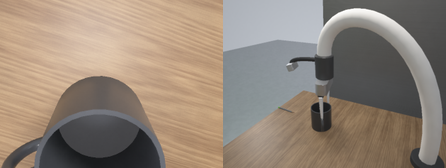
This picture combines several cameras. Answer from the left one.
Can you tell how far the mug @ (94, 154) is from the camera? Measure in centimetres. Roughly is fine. 25 cm
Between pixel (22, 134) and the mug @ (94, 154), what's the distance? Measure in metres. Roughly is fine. 0.07 m
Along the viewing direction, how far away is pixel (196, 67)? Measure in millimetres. 239 mm
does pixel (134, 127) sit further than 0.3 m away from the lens No
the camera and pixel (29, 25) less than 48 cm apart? Yes
